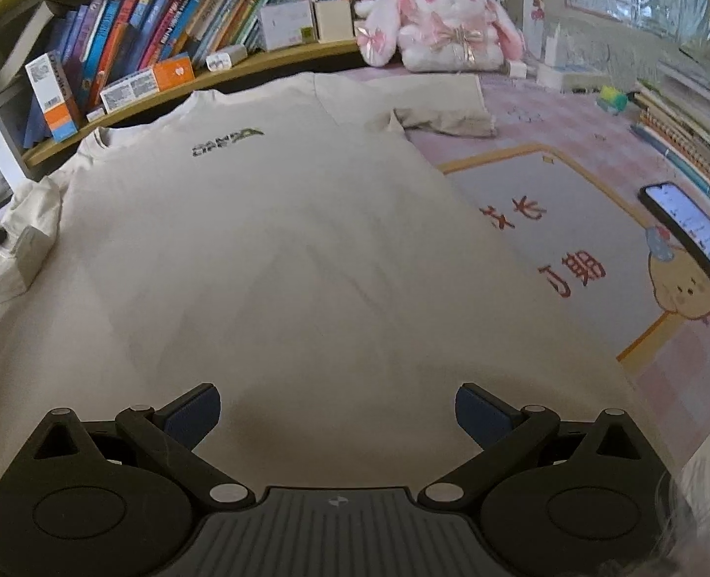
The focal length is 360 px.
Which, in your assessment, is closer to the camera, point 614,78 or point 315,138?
point 315,138

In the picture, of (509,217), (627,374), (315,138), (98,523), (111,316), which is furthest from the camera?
(315,138)

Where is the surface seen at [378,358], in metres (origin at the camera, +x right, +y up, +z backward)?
(0.011, -0.033, -0.172)

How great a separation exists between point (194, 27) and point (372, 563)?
631mm

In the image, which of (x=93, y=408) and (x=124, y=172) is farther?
(x=124, y=172)

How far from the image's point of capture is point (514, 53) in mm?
429

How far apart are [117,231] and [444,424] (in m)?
0.287

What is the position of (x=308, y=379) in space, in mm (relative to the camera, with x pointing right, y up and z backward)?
(-21, -43, -167)

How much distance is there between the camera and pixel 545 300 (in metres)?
0.183

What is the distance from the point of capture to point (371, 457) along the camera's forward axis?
14.1cm

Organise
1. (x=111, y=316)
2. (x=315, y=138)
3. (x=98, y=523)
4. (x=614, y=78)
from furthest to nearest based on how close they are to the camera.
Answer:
(x=614, y=78), (x=315, y=138), (x=111, y=316), (x=98, y=523)

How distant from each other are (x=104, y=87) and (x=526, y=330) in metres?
0.615

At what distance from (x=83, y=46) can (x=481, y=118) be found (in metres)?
0.568

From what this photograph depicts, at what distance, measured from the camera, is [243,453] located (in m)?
0.144

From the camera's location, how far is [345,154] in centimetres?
29.5

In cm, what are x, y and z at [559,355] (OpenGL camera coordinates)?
(10.3, -3.3, -16.2)

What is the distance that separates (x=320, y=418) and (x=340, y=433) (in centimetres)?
1.2

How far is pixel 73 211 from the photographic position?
29.8 cm

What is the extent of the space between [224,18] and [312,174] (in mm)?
395

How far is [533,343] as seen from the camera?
0.169 m

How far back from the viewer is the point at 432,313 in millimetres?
186

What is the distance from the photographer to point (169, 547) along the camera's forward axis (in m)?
0.038

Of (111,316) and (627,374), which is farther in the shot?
(111,316)
